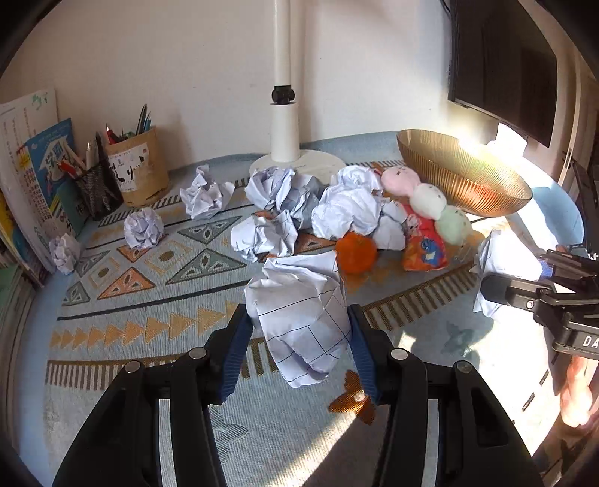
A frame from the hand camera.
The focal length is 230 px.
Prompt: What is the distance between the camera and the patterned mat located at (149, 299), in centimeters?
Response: About 19.3 cm.

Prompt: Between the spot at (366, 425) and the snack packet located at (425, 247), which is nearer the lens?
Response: The spot at (366, 425).

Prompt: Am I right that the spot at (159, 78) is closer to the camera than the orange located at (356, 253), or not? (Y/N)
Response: N.

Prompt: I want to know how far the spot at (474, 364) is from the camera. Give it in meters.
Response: About 0.132 m.

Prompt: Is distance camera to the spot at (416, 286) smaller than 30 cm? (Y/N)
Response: Y.

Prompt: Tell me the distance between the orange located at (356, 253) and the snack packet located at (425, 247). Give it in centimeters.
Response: About 7.8 cm.

